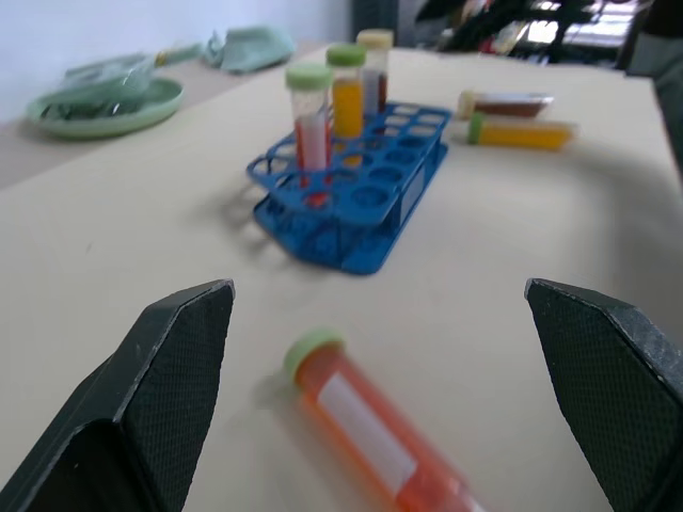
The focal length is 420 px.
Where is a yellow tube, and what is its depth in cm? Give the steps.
Location: (551, 136)
Endpoints: (469, 128), (572, 138)
Size in pixels = sqrt((572 - 469)**2 + (138 - 128)**2) = 103 px
Physical size ~ 11.3 cm
Depth = focal length * physical size / size in pixels = 420 * 11.3 / 103 = 46.1 cm
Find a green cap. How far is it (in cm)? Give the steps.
Location: (343, 56)
Endpoints: (327, 55), (365, 55)
Size in pixels = 365 - 327 = 38 px
Physical size ~ 3.2 cm
Depth = focal length * physical size / size in pixels = 420 * 3.2 / 38 = 35.4 cm
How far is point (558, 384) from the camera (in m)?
0.085
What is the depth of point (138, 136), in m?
0.514
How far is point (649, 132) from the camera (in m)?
0.509
